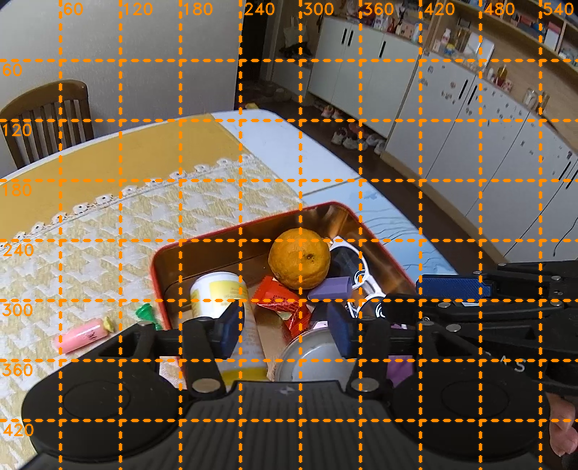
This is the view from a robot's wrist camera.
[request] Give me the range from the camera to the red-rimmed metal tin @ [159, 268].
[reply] 7.4 inches
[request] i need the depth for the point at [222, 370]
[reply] 5.8 inches
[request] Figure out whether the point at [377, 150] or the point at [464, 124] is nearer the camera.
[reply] the point at [464, 124]
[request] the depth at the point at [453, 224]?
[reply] 63.9 inches
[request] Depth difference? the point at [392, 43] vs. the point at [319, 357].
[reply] 50.5 inches
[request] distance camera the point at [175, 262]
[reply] 7.9 inches
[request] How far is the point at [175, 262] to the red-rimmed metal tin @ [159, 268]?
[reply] 0.6 inches
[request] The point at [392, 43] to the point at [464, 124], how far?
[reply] 30.8 inches
